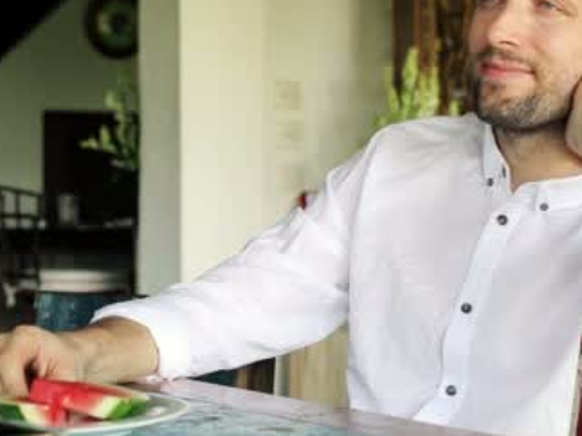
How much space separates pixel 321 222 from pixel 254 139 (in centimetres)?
304

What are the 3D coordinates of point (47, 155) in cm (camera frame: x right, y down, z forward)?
(-178, -46, 1069)

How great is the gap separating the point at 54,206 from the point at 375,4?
11.0 feet

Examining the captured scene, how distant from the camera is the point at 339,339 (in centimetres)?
403

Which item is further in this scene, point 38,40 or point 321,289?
point 38,40

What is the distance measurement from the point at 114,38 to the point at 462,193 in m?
8.99

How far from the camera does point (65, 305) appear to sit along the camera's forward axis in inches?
86.5

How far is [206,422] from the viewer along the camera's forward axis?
141 centimetres

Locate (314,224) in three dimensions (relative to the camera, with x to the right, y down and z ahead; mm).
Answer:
(36, 10, 2231)

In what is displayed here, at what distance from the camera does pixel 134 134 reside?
222 inches

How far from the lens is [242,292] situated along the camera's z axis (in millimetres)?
2119

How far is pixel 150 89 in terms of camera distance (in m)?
5.20

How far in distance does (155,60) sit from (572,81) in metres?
3.25

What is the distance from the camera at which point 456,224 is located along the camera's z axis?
84.4 inches

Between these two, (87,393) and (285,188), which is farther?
(285,188)

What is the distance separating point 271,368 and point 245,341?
7 cm

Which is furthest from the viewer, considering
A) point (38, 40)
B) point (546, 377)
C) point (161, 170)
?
point (38, 40)

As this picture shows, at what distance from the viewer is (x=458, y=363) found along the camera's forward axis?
1993 mm

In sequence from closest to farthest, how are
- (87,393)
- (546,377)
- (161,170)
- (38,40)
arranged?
(87,393) < (546,377) < (161,170) < (38,40)

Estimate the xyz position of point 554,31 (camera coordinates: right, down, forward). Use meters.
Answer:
(0.37, -0.26, 2.05)

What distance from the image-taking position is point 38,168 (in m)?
10.8

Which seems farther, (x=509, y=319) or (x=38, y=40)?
(x=38, y=40)

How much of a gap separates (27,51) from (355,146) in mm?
5633
